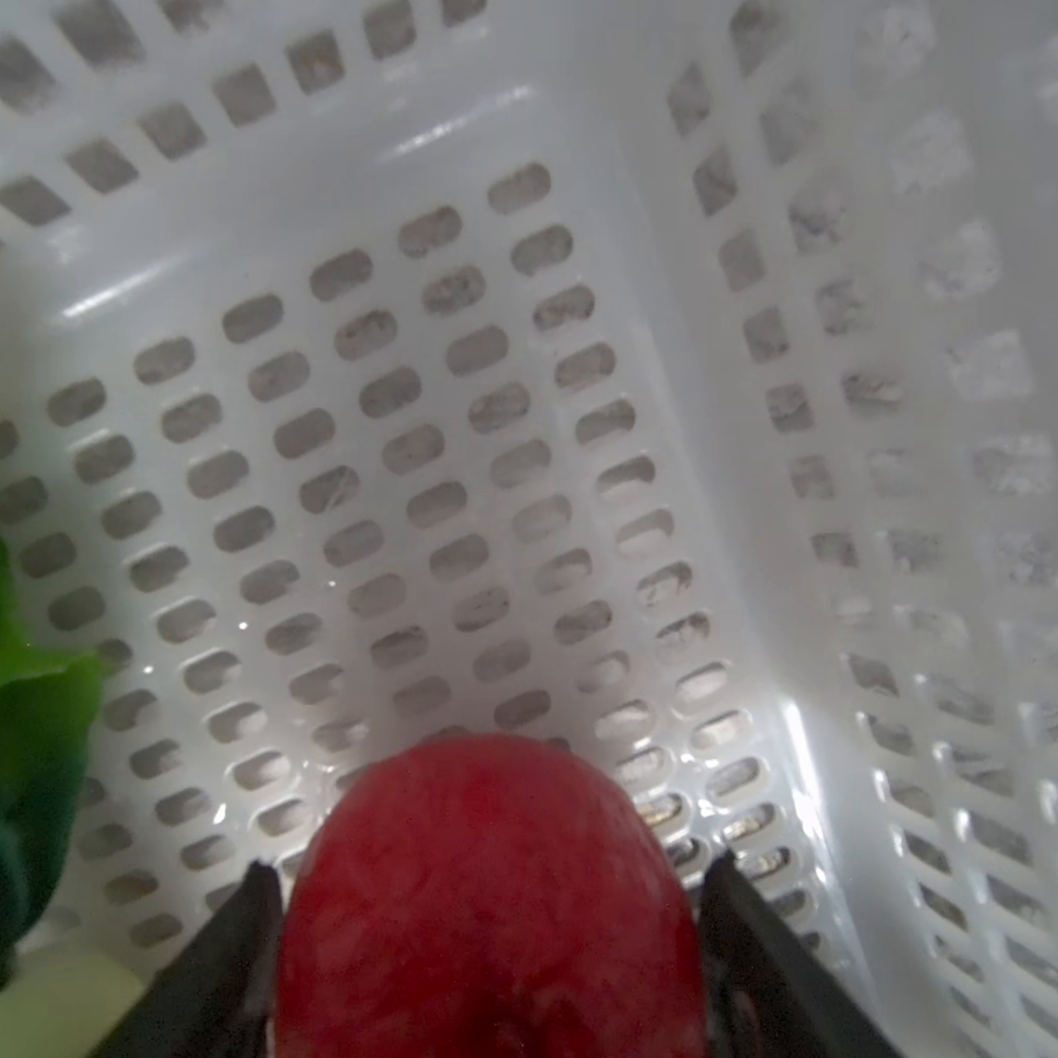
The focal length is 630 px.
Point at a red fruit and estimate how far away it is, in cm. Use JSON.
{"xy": [491, 943], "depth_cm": 6.6}
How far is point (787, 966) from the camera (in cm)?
7.2
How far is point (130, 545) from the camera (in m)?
0.11
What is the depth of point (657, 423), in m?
0.11
